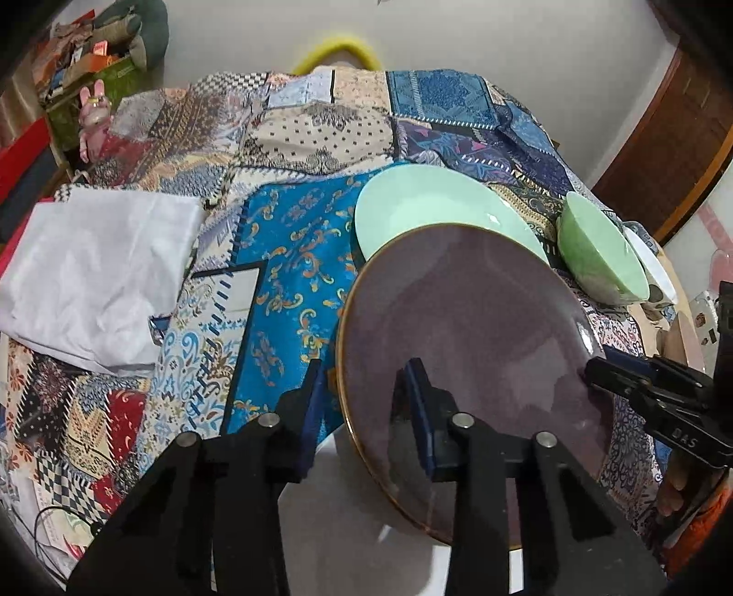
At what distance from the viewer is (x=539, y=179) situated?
36.9 cm

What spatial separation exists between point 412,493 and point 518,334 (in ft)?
0.379

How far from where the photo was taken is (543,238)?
247 mm

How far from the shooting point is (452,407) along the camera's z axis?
81mm

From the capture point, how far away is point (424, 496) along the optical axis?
85mm

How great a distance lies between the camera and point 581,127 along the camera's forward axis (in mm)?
1303

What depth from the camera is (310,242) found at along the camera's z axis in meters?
0.181

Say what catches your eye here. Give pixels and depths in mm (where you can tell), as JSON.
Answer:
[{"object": "white cloth", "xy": [92, 271]}, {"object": "dark purple plate", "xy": [467, 358], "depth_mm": 140}, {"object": "white plate", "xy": [348, 527], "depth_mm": 99}]

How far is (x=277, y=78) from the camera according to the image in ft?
1.871

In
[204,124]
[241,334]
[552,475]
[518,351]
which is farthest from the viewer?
[204,124]

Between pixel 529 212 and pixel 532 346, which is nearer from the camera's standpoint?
pixel 532 346

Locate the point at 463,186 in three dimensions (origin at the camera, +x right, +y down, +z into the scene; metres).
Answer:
(0.096, -0.110, 0.256)

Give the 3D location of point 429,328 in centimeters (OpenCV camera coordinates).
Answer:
(3.1, 1.6, 14.0)

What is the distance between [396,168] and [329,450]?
8.88 inches

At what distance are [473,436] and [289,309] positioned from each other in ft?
0.393

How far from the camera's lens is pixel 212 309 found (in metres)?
0.198

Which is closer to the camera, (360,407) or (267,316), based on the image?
(360,407)

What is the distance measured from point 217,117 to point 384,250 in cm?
70.4
